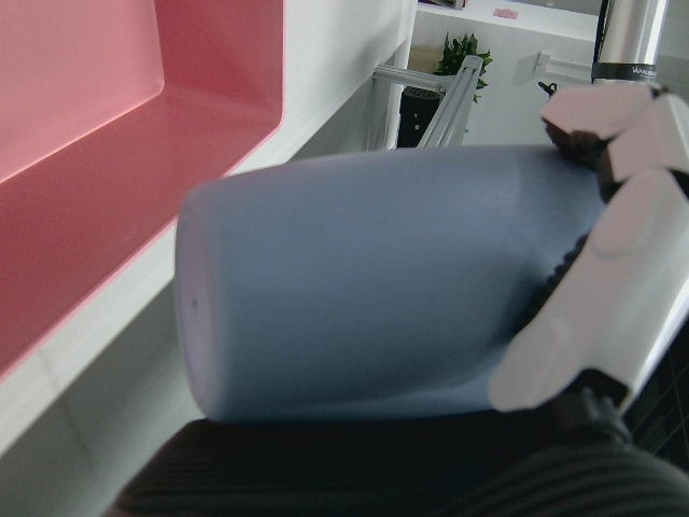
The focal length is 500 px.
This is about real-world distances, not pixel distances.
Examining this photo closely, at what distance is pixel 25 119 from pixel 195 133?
0.123m

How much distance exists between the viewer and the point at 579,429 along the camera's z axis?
6.8 centimetres

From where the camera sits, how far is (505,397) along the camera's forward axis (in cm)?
8.3

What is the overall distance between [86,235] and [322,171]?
24.6 centimetres

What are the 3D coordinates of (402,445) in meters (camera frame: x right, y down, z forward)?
(0.010, 0.032, 0.088)

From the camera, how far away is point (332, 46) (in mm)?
743

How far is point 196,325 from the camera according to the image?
0.104 m

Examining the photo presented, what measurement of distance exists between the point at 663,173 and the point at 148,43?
391mm

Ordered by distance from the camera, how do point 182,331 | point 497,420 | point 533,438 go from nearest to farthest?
point 533,438 < point 497,420 < point 182,331

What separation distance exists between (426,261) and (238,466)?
49 millimetres

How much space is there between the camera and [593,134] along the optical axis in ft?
0.322

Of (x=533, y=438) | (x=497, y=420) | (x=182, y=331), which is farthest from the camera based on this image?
(x=182, y=331)

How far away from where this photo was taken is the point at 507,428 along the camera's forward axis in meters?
0.082

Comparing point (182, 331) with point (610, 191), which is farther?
point (182, 331)

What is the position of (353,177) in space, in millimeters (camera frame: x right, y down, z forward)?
(2, -18, 104)

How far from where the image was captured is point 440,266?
96 millimetres

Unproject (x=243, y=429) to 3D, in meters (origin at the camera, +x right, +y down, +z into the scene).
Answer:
(-0.020, 0.032, 0.096)

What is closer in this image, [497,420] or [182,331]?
[497,420]

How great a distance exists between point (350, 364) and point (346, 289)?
15 mm

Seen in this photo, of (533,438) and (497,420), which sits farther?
(497,420)

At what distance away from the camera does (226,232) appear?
97 millimetres

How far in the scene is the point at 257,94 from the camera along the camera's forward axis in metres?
0.418

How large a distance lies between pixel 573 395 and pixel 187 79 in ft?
1.369
